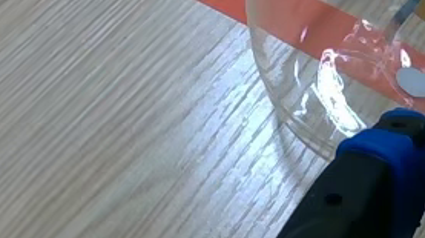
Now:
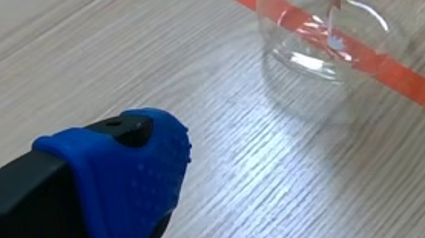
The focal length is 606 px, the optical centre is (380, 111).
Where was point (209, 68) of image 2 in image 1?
[170, 171]
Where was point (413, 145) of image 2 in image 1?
out of view
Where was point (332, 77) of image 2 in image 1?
out of view
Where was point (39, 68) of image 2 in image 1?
out of view
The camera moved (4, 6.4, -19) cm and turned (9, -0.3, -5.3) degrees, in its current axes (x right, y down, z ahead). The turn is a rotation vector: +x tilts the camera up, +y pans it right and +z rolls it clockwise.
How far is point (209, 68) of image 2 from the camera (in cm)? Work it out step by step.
Match in image 1: (170, 171)
Lens distortion: small
Corrected for the turn = (170, 171) rotated by (-9, 0.3, 5.3) degrees = (159, 249)
Disparity in y = 249 - 68 = 181 px
Pixels from centre = 249 - 111 = 138 px
Depth = (focal length * move down - pixels from centre * move ahead) / disparity = (606 * 6.4 - 138 * (-19)) / 181 = (3878.4 - (-2622)) / 181 = 6500.4 / 181 = 35.9 cm
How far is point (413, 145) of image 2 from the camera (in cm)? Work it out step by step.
Match in image 1: out of view, so can't triangulate
Depth ≈ 33.4 cm
